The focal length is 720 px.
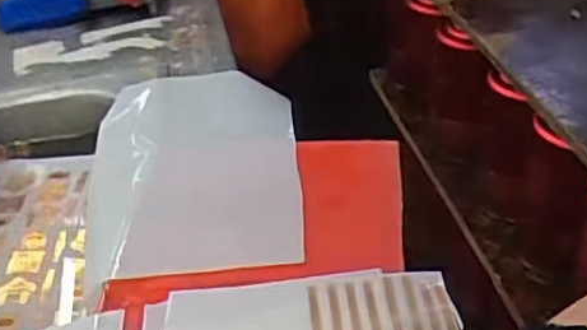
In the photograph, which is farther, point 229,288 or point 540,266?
point 540,266

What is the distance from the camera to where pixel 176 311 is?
49.0cm

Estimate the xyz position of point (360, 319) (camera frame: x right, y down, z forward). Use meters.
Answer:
(0.045, 0.102, 0.481)

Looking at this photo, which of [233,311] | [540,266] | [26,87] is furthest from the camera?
[26,87]

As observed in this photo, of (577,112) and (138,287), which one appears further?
(577,112)

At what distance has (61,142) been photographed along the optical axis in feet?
2.614

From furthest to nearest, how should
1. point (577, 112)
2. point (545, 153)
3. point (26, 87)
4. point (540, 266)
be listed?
point (26, 87) → point (540, 266) → point (545, 153) → point (577, 112)

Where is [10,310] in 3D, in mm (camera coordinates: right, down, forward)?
(-245, 126, 620)

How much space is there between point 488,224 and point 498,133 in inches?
4.09

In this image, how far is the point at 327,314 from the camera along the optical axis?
482mm

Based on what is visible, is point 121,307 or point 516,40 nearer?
point 121,307

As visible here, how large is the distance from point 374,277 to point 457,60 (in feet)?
1.372

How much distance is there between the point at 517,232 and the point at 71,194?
480mm

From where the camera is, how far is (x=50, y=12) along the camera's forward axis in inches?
38.41

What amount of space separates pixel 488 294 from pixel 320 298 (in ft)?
1.812

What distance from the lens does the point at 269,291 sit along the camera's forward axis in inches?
19.72

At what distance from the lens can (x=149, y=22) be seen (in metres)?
0.933

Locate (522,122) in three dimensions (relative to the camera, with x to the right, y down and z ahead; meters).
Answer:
(0.237, -0.044, 0.750)

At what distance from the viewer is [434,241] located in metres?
1.006

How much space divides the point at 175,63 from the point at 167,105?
0.068 m

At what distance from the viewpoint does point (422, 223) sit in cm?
100.9

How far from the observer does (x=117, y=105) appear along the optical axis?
77.2 centimetres

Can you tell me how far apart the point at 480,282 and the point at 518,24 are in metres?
0.379
